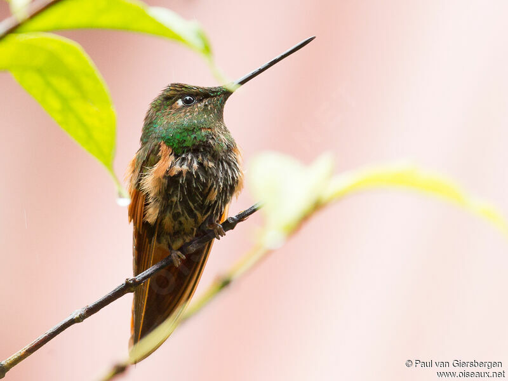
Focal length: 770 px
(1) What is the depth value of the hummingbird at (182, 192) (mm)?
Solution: Close to 245 mm.
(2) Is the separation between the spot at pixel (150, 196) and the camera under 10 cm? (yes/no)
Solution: No.
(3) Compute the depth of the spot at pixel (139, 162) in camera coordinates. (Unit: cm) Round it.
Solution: It's about 24 cm away.
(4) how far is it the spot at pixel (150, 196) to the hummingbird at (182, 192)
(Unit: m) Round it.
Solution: About 0.01 m apart.
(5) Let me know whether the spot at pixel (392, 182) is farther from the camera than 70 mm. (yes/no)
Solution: Yes.
